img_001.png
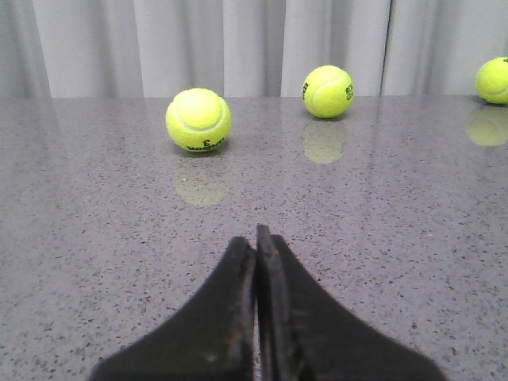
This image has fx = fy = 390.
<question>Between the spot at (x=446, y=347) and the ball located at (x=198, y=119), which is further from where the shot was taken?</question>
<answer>The ball located at (x=198, y=119) sits farther back.</answer>
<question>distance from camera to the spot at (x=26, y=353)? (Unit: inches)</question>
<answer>I'd estimate 7.4 in.</answer>
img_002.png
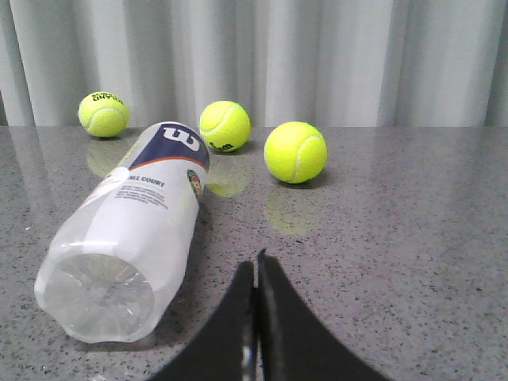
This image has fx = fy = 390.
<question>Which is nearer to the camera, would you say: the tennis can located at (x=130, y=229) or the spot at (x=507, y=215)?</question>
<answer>The nearer one is the tennis can located at (x=130, y=229).</answer>
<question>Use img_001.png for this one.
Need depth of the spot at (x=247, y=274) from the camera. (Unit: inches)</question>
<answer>Close to 3.8 in.</answer>
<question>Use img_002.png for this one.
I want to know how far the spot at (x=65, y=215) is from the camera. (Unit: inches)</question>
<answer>14.1 in from the camera.</answer>
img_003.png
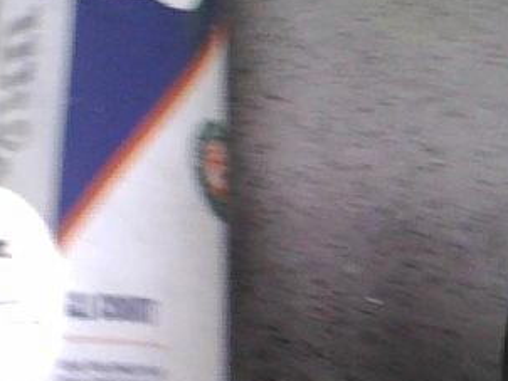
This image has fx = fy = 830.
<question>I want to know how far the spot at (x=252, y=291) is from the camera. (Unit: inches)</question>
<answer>The camera is 11.1 in from the spot at (x=252, y=291).</answer>
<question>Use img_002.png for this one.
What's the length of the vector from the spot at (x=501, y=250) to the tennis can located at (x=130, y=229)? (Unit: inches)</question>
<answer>Somewhere around 10.8 in.</answer>
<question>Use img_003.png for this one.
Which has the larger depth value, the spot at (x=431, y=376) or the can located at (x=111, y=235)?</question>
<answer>The spot at (x=431, y=376) is more distant.</answer>
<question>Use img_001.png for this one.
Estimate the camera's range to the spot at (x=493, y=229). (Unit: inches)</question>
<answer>Somewhere near 10.9 in.</answer>
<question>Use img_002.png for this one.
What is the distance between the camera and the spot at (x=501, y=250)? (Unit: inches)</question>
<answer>Somewhere near 11.9 in.</answer>
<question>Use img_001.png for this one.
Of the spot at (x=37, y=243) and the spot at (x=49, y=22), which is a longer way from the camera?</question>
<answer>Probably the spot at (x=49, y=22).</answer>
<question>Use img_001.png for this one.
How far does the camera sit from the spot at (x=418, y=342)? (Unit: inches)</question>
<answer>About 7.5 in.</answer>
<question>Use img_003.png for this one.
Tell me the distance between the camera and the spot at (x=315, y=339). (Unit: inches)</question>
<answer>Looks like 11.0 in.</answer>
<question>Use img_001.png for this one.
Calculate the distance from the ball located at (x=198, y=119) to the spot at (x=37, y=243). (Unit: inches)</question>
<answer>7.1 in or so.</answer>
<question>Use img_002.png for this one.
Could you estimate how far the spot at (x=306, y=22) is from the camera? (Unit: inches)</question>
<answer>Depth: 23.3 in.</answer>
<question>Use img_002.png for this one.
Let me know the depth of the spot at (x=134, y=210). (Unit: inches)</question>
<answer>Maybe 8.5 in.</answer>
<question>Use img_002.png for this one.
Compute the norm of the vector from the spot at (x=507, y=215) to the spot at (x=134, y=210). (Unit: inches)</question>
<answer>The distance is about 13.0 in.</answer>
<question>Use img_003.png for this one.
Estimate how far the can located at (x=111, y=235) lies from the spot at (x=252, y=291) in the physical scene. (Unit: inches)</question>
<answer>They're about 3.2 in apart.</answer>
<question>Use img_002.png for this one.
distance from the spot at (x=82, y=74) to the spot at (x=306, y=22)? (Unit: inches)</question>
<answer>Estimated: 14.5 in.</answer>
